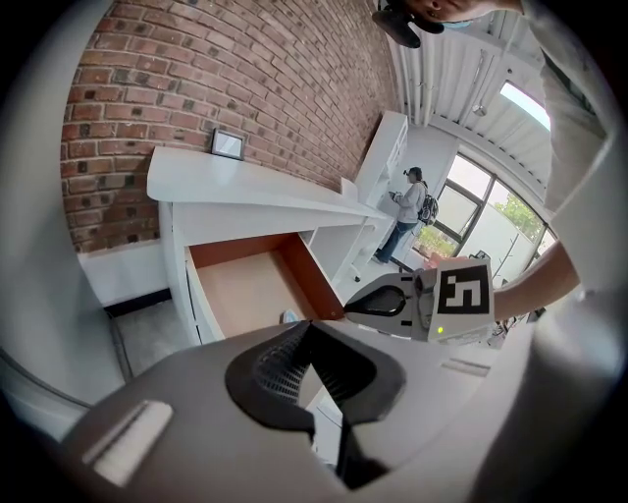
1. What's the spatial distance between pixel (387, 156) and pixel (240, 262)?
A: 947mm B: 1803mm
B
2. Is pixel (240, 262) further away from the camera than pixel (337, 130)?
A: No B: Yes
A
3. Report the depth value at pixel (188, 319).
A: 101mm B: 444mm C: 931mm D: 212mm
D
